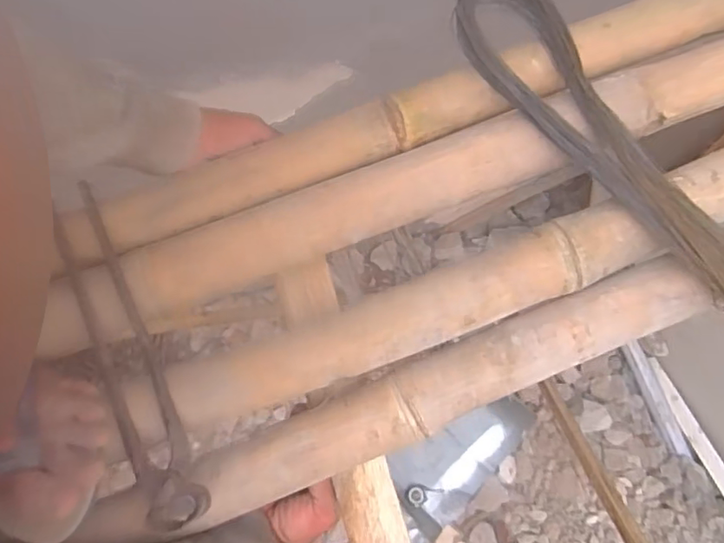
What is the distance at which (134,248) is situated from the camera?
522 millimetres

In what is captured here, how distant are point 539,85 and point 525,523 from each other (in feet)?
6.483

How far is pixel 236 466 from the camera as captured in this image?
0.480 meters

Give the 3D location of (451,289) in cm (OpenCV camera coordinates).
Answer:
(7.4, 1.4, 48.7)

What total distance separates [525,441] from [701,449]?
0.596 meters

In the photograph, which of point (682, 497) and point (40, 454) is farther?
point (682, 497)

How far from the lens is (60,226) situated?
527 mm

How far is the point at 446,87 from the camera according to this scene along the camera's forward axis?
0.522 meters

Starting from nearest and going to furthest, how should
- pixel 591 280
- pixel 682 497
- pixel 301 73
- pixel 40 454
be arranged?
pixel 40 454
pixel 591 280
pixel 301 73
pixel 682 497

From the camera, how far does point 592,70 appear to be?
54.2 centimetres

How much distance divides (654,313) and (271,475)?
1.133ft

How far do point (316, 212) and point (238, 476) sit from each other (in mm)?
230

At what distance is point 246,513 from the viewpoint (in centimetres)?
51.0

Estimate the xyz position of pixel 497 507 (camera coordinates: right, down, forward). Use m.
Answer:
(0.485, 0.842, 2.159)

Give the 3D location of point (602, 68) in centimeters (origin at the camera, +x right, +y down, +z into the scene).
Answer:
(22.5, -19.1, 54.0)

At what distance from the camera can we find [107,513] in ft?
1.595

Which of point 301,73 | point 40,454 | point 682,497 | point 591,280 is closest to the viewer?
point 40,454

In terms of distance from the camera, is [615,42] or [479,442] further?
[479,442]

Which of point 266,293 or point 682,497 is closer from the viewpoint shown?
point 266,293

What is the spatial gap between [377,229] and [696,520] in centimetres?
211.0

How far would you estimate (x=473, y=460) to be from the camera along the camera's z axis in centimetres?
221.3

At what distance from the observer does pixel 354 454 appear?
495 mm

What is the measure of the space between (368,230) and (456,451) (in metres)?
1.848
